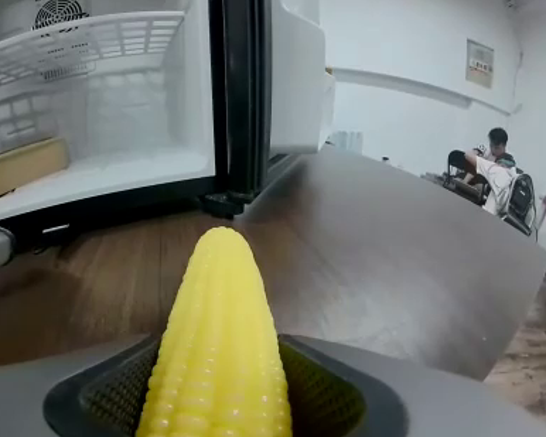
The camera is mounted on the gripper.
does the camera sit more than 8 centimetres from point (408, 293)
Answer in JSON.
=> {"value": true}
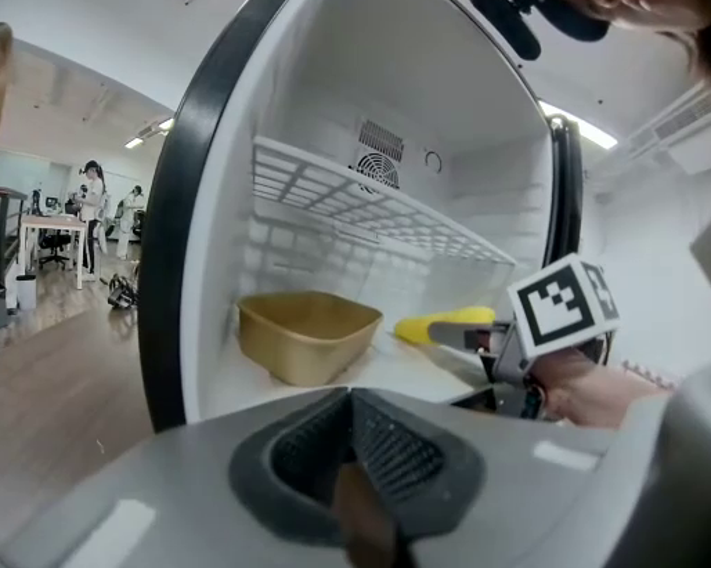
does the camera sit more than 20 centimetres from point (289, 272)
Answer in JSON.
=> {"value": true}
